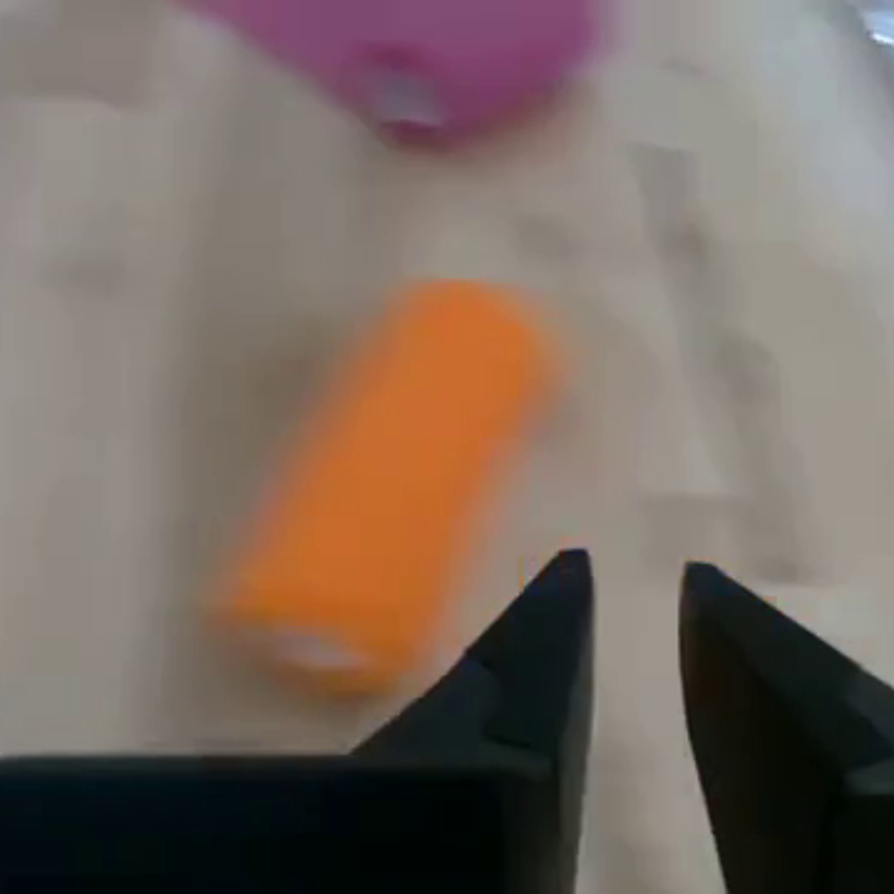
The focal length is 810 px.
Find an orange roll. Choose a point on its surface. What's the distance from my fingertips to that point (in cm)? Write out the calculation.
Where the fingertips would meet: at (641, 588), depth: about 10.9 cm
Orange roll: at (346, 569), depth: about 16.9 cm
Forward = object depth - fingertip depth = 16.9 - 10.9 = 6.0 cm
Right of the fingertips: about -5.6 cm
Down from the fingertips: about 0.7 cm
Total distance = sqrt(forward^2 + right^2 + down^2) = sqrt(6.0^2 + (-5.6)^2 + 0.7^2) = 8.2 cm
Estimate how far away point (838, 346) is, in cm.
30.8
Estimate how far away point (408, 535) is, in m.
0.179
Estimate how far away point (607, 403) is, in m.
0.262
